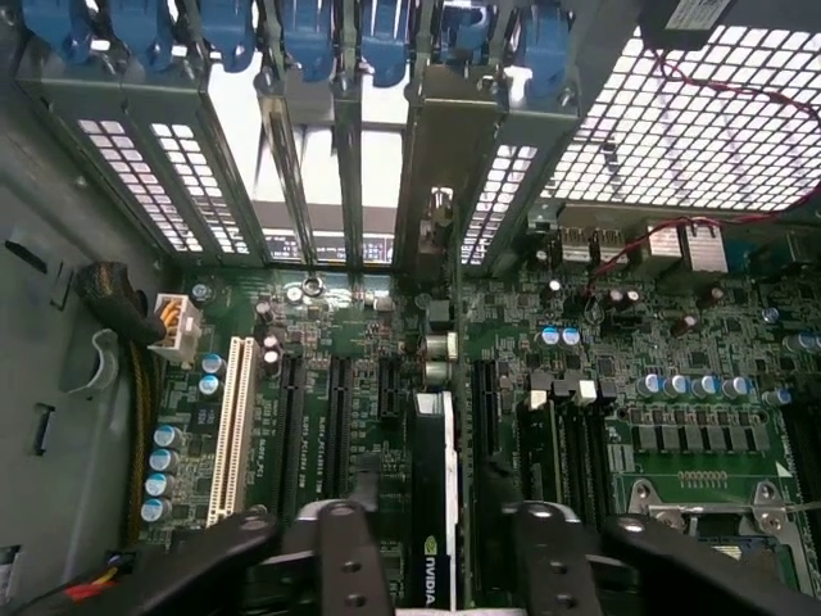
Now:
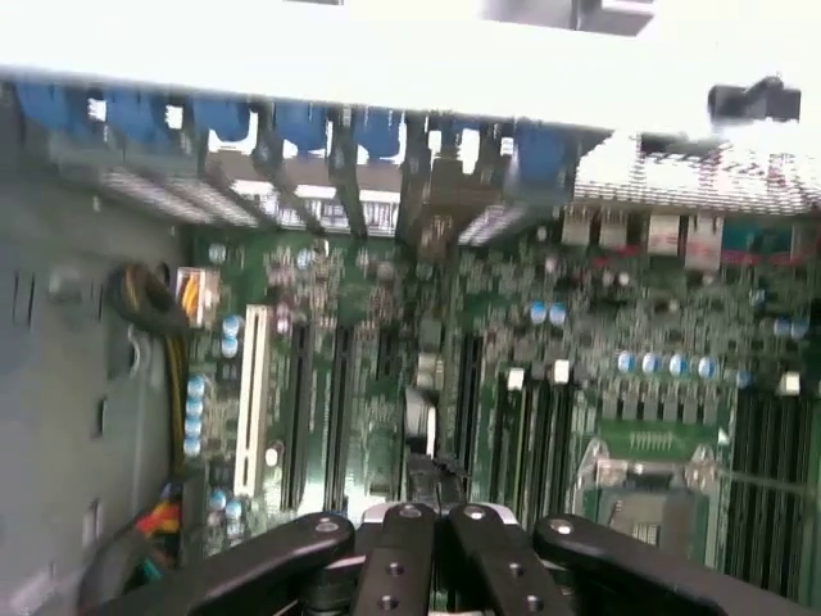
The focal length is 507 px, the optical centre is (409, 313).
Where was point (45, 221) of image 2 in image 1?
[22, 164]
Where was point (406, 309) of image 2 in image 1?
[406, 343]
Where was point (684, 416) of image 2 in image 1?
[733, 442]
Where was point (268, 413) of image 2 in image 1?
[250, 469]
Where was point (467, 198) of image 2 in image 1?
[474, 131]
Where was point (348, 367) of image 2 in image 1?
[345, 404]
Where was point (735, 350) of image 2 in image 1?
[766, 370]
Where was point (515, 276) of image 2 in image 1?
[519, 305]
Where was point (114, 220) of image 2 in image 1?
[97, 212]
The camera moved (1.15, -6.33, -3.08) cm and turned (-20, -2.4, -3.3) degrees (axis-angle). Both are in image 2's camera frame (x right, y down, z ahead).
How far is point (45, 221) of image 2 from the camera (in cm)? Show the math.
Same point in image 1: (22, 164)
Lens distortion: small
Without the rotation = (22, 164) rotated by (20, 2.4, 3.3) degrees = (0, -78)
Parallax in y = -78 - 221 = -299 px
Pixels from centre = -78 - 313 = -391 px
Depth = (focal length · move down - pixels from centre · move ahead) / parallax = (507 · (-6.33) - (-391) · (-3.08)) / (-299) = (-3209.31 - 1204.28) / (-299) = -4413.59 / (-299) = 14.8 cm
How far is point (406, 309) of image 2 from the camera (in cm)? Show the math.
Same point in image 1: (406, 343)
Lens distortion: small
Without the rotation = (406, 343) rotated by (20, 2.4, 3.3) degrees = (431, 162)
Parallax in y = 162 - 309 = -147 px
Pixels from centre = 162 - 313 = -151 px
Depth = (focal length · move down - pixels from centre · move ahead) / parallax = (507 · (-6.33) - (-151) · (-3.08)) / (-147) = (-3209.31 - 465.08) / (-147) = -3674.39 / (-147) = 25.0 cm
